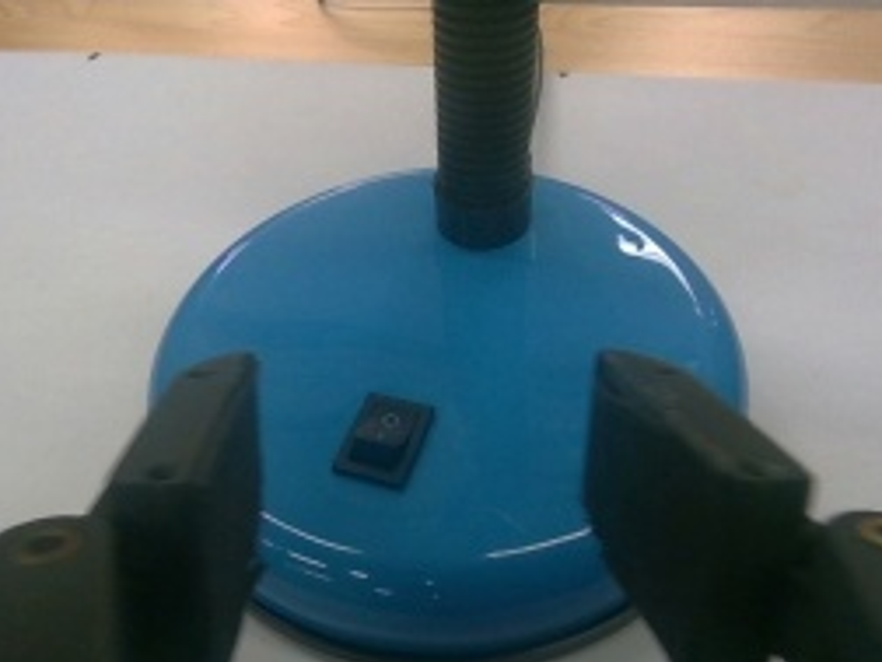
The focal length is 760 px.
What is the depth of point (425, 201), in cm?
20.7
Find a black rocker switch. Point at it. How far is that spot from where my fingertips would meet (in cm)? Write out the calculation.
Where the fingertips would meet: at (429, 464), depth ≈ 11.2 cm
Black rocker switch: at (390, 436), depth ≈ 15.6 cm
Ahead = object depth - fingertip depth = 15.6 - 11.2 = 4.4 cm
Right of the fingertips ≈ -0.5 cm
Down from the fingertips ≈ -0.3 cm
Total distance = sqrt(ahead^2 + right^2 + down^2) = sqrt(4.4^2 + (-0.5)^2 + (-0.3)^2) = 4.4 cm
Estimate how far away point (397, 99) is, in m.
0.293
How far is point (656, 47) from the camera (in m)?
0.320
